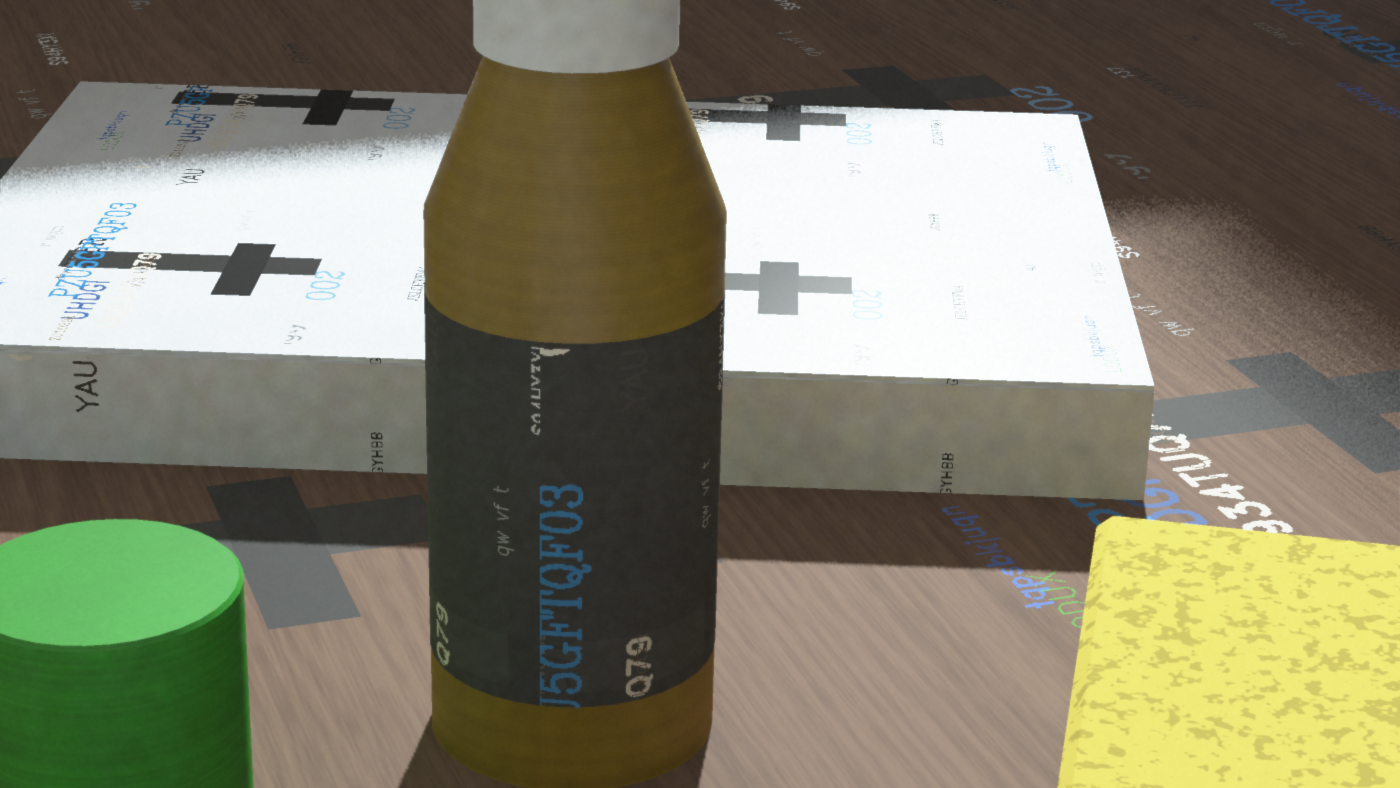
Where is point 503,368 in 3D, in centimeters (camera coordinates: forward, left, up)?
(40.5, 2.9, 0.4)

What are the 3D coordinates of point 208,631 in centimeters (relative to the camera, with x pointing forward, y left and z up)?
(38.5, 6.8, -3.3)

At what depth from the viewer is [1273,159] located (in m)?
0.721

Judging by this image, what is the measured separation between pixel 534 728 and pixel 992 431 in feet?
0.446

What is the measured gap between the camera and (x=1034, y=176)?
0.632 meters

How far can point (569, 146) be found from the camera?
0.396 m

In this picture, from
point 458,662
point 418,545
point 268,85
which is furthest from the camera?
point 268,85

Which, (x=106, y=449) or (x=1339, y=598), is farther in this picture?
(x=106, y=449)

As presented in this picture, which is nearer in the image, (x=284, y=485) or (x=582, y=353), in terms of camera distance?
(x=582, y=353)

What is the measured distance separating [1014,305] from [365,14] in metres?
0.326

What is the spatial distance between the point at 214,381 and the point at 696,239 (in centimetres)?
15.6

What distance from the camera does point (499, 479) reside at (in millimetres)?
413

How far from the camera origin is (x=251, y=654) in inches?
18.46

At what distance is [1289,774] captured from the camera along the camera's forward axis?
1.202 ft

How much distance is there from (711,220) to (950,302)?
0.159m

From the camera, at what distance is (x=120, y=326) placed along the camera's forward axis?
538 millimetres

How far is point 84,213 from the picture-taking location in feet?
1.954

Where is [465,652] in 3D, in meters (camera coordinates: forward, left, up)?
(0.429, 0.036, -0.040)

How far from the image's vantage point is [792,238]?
0.592m

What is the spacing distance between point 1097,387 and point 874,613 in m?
0.070

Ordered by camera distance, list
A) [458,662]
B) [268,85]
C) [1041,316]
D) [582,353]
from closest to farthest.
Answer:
[582,353] < [458,662] < [1041,316] < [268,85]

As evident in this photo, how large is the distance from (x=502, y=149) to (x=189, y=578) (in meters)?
0.075

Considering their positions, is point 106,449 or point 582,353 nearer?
point 582,353
